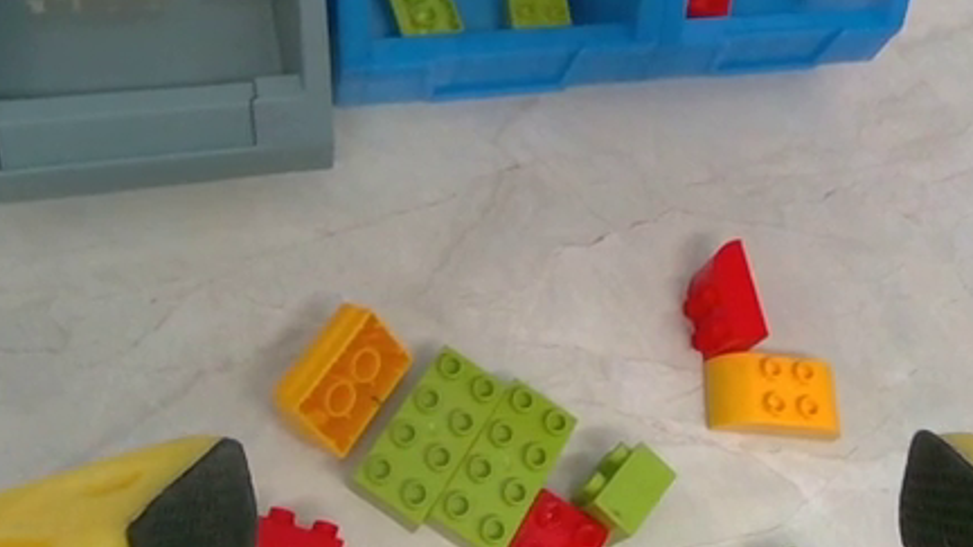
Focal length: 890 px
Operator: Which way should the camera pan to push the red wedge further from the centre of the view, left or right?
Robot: left
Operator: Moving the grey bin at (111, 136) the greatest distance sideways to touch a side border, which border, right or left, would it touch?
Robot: right
